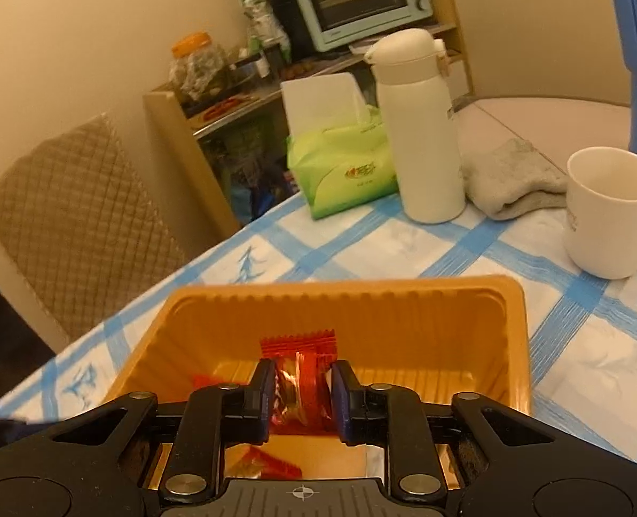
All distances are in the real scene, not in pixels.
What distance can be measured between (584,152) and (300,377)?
297 mm

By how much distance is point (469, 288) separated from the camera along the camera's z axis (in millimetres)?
231

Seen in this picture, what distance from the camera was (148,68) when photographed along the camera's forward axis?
1010 mm

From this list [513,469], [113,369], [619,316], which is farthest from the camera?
[113,369]

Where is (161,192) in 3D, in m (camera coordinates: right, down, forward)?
(-0.496, -0.214, 1.189)

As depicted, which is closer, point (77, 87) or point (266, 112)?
point (77, 87)

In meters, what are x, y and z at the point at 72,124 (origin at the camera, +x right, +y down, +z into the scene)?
(-0.709, -0.398, 0.955)

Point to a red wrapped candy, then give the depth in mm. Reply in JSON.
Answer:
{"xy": [300, 358], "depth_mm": 138}

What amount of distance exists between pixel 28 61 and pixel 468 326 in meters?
1.24

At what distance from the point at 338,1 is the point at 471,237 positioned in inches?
35.77

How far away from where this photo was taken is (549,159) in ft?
1.39

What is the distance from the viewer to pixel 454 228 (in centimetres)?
38.3

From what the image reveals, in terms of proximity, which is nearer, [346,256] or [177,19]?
[346,256]

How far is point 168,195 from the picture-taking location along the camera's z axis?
1.21 meters

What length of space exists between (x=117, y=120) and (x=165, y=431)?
1.18 meters

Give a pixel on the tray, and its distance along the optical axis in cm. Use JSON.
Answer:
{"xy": [506, 310], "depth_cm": 21.0}

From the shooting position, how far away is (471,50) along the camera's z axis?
1.09 metres

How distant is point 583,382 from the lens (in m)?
0.22

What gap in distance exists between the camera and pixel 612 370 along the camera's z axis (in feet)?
0.70
